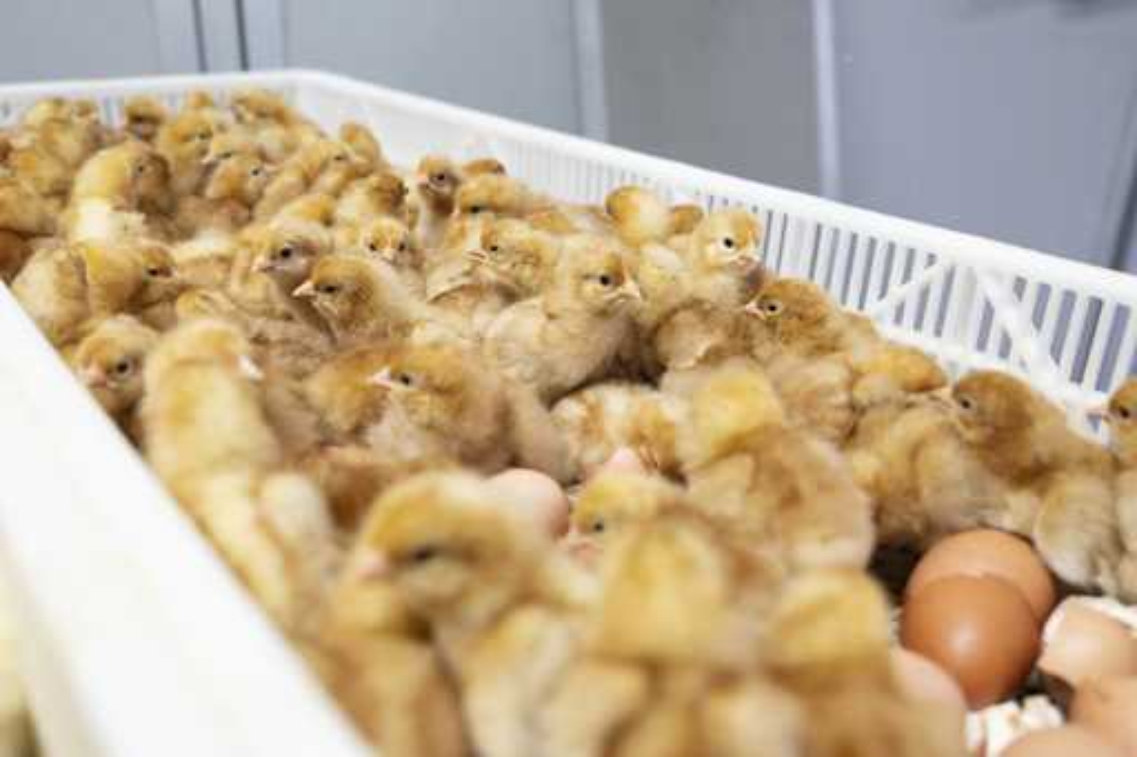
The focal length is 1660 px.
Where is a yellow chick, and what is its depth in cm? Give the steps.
Position in the image: (236, 467)
Edge pixels: (167, 334), (309, 616)
Size in the image = sqrt((309 - 167)^2 + (616 - 334)^2) = 316 px
Actual size ≈ 9.2 cm
Depth = focal length * actual size / size in the image = 1660 * 9.2 / 316 = 48.3 cm
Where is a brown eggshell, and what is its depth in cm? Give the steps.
Position in the image: (989, 562)
Edge pixels: (924, 556), (1053, 580)
Size in the image = sqrt((1053 - 924)^2 + (580 - 556)^2) = 131 px
Actual size ≈ 4.3 cm
Depth = focal length * actual size / size in the image = 1660 * 4.3 / 131 = 54.5 cm
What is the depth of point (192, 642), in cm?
36.8
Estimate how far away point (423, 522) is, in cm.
41.8
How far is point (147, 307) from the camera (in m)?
0.65
